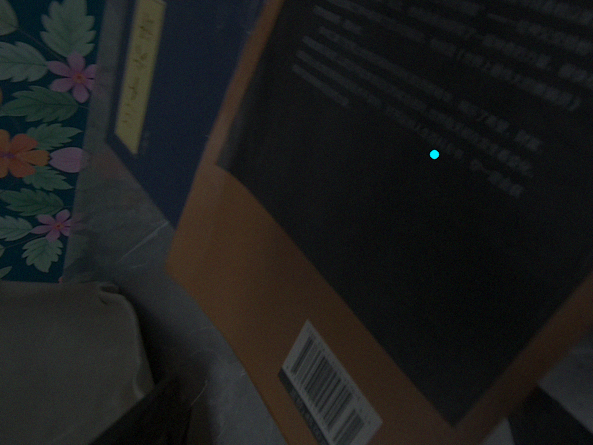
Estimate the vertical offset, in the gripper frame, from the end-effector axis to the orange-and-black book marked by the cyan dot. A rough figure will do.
Up by 6 centimeters.
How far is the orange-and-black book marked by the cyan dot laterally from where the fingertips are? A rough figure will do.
Right by 3 centimeters.
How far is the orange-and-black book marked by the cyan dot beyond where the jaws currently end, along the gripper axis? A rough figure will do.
3 centimeters.
